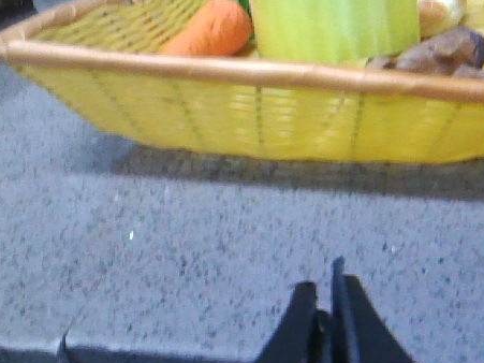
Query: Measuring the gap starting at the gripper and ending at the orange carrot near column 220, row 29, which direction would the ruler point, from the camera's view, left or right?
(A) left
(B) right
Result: (A)
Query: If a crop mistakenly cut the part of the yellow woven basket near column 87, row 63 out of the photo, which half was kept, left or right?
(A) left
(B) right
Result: (B)
